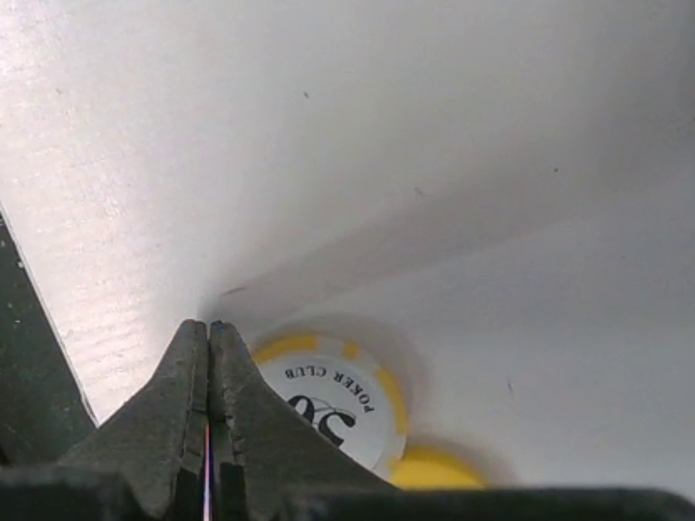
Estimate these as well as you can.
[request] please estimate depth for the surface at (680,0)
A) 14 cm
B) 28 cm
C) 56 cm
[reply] A
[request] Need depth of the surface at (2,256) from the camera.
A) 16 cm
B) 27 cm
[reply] A
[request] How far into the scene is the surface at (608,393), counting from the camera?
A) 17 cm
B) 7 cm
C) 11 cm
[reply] A
